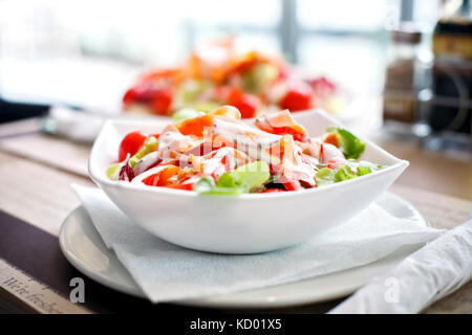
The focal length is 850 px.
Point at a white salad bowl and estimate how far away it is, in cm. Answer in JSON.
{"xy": [239, 210], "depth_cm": 57.4}
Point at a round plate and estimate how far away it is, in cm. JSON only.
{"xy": [270, 296], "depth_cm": 57.2}
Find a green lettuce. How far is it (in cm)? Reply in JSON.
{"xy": [235, 180], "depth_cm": 59.0}
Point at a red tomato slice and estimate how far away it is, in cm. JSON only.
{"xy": [162, 176], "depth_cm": 62.7}
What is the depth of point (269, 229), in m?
0.597
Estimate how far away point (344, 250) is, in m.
0.632
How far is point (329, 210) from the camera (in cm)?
60.9
